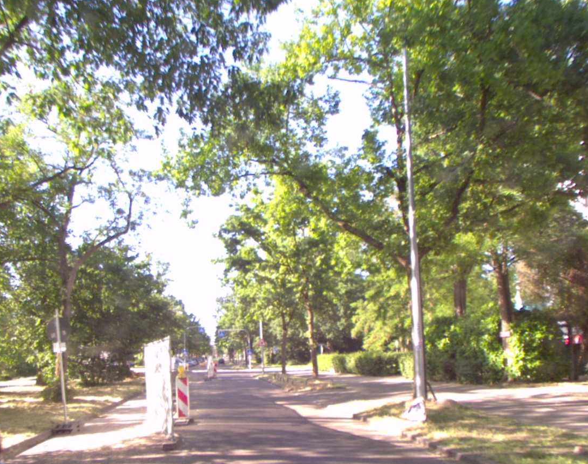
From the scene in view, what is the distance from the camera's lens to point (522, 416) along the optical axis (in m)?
11.5

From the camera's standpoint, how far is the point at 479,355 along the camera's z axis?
763 inches

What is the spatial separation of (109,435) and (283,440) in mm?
4257

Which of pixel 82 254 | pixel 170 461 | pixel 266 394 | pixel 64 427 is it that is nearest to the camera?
pixel 170 461

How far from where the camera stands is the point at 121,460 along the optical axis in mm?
7556

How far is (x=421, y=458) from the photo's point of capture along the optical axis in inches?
305

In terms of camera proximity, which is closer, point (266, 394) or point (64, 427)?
point (64, 427)

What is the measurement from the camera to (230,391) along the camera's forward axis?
23250 mm

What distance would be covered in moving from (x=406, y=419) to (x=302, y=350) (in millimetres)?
66866

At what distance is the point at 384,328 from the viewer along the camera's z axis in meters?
43.4

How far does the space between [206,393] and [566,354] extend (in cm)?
1510

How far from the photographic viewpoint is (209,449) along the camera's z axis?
27.1 feet

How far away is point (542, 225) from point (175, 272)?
28.1 metres

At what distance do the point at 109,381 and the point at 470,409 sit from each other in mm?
23138

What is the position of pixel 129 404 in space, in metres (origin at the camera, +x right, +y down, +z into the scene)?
(-6.59, 6.71, 18.02)

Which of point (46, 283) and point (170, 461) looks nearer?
point (170, 461)

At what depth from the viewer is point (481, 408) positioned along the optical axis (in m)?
13.2

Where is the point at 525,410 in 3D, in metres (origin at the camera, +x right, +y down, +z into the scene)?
(5.87, 4.53, 12.38)

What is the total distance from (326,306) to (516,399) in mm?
25467

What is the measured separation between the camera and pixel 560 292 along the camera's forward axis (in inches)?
620

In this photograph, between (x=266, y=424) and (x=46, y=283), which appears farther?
(x=46, y=283)

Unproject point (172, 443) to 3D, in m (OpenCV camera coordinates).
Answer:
(-2.43, 4.13, 8.91)

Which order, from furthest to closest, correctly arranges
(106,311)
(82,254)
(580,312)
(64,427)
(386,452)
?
(106,311) > (82,254) > (580,312) > (64,427) > (386,452)
